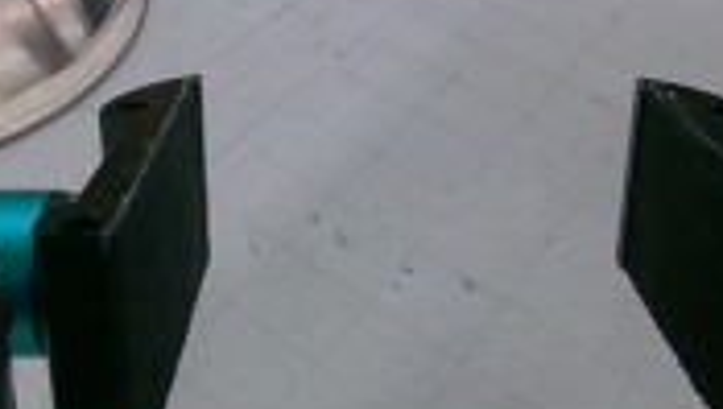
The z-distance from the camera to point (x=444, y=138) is 0.24 metres.
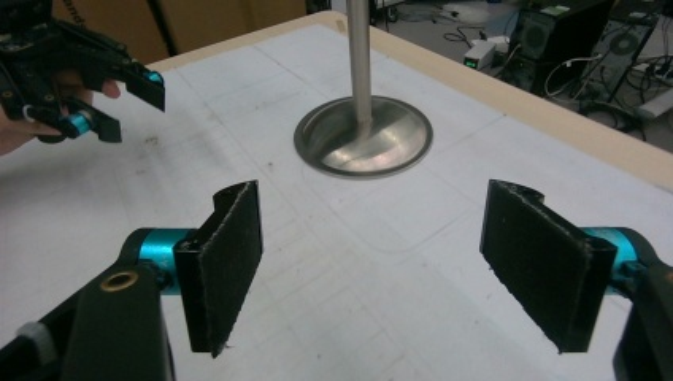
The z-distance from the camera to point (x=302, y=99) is 0.43 metres.
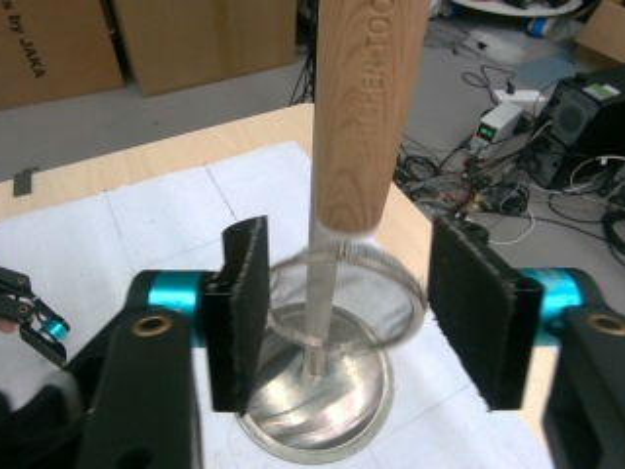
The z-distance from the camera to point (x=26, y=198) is 0.53 metres.
